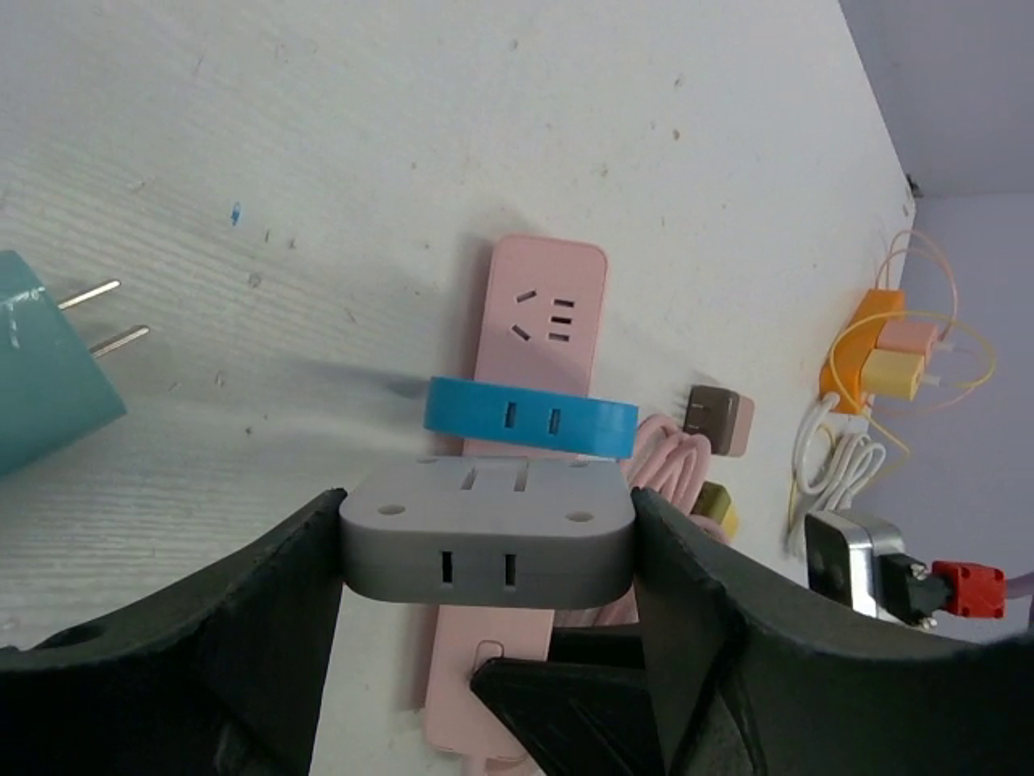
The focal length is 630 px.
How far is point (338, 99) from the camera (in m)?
0.196
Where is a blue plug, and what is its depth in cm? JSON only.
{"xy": [529, 417], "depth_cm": 18.7}
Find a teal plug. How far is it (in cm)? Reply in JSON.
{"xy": [39, 366], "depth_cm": 12.9}
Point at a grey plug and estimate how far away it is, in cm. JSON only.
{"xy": [485, 518], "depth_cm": 12.4}
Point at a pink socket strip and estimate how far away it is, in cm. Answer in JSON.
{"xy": [546, 309], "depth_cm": 22.4}
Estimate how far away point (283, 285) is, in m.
0.192
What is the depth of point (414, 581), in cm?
12.1
